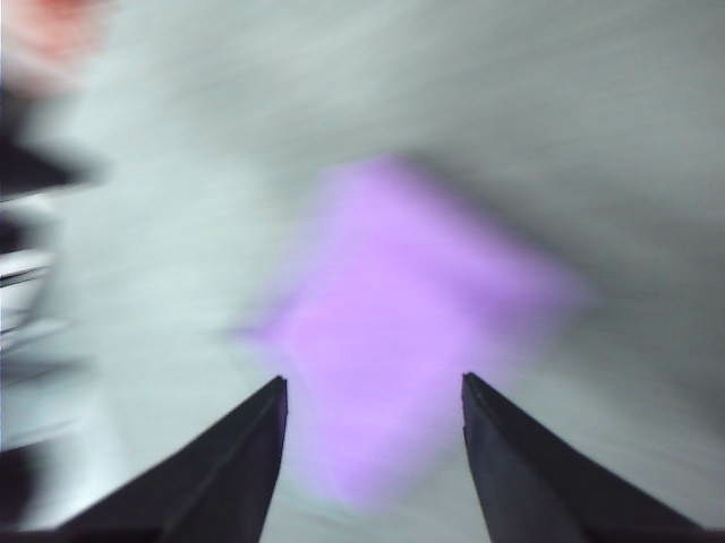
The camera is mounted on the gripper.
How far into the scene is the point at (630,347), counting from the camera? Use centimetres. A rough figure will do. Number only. 17
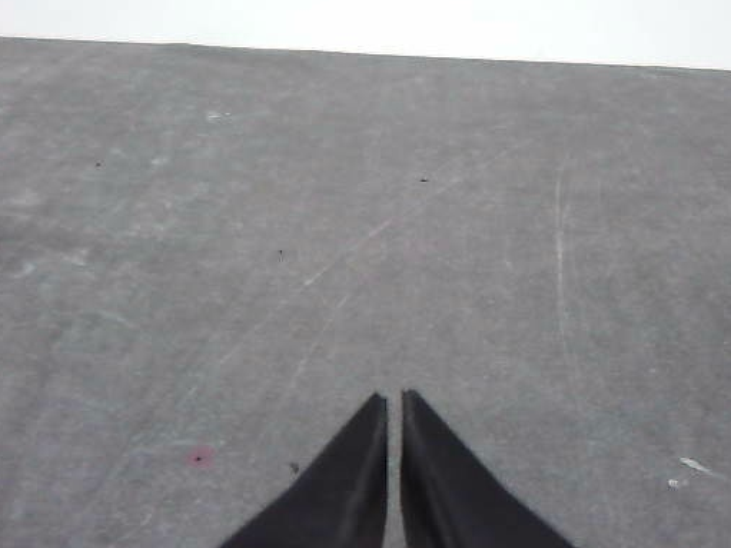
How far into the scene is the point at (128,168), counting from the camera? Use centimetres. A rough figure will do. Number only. 45
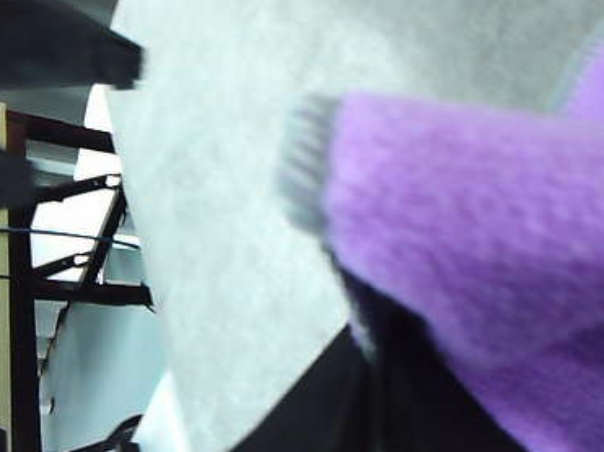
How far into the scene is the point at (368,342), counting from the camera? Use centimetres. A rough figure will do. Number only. 11
